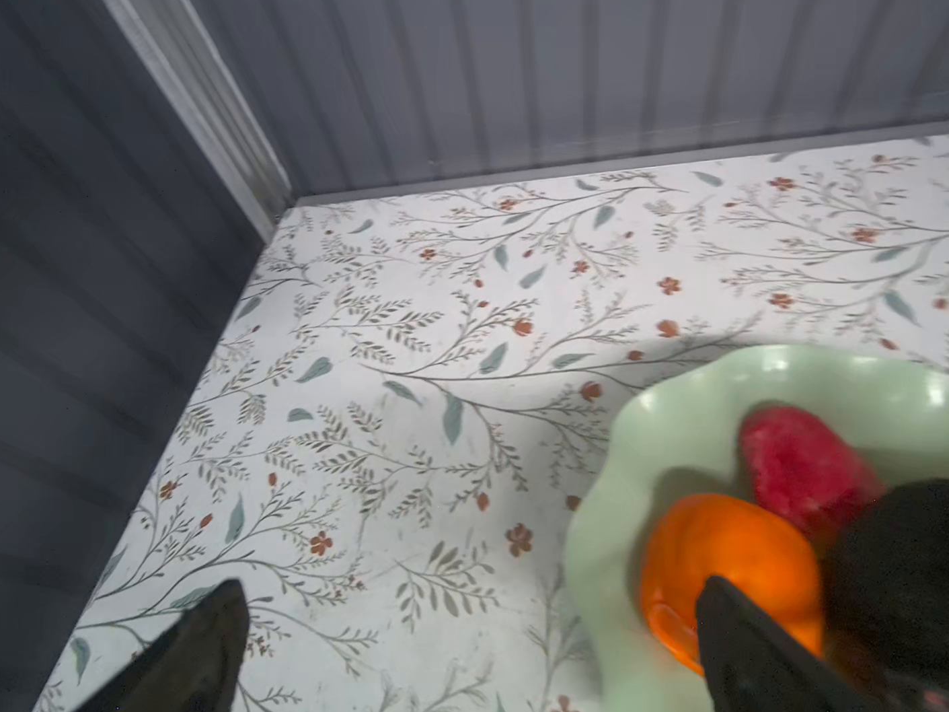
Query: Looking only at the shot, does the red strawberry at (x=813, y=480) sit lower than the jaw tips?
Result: No.
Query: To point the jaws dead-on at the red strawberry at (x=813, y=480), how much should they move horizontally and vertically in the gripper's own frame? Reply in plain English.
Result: Aligning the claw with the red strawberry at (x=813, y=480) in gripper coordinates takes 0.16 meters right and 0.06 meters down.
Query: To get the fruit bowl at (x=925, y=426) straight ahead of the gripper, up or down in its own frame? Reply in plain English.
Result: For pointing at the fruit bowl at (x=925, y=426), the required vertical shift in the gripper's frame is down.
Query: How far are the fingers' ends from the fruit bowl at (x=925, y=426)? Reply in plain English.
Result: Measured at the fingertips, my distance to the fruit bowl is 0.25 meters.
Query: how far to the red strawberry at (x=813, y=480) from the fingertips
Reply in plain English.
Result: Distance from the fingertips to the red strawberry at (x=813, y=480): 0.20 meters.
